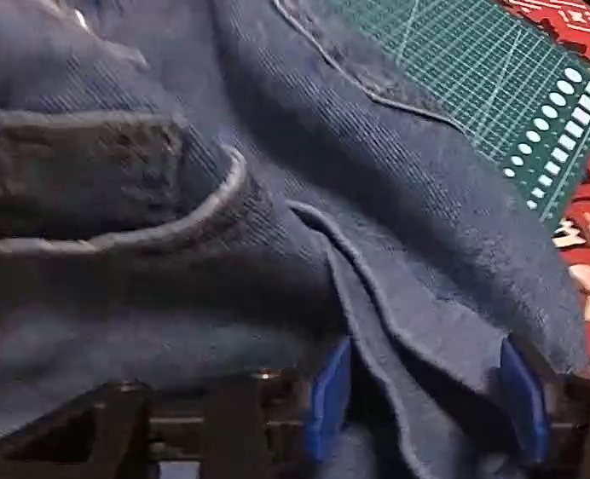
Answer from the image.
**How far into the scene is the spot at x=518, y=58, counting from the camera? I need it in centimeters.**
38.0 cm

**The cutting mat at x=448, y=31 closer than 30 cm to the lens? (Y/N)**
N

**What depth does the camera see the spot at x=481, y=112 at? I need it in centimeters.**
33.9 cm

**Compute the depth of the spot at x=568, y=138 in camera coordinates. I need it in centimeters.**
34.6 cm

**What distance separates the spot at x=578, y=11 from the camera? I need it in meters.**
0.448 m

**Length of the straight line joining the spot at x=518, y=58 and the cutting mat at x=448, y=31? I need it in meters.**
0.050 m

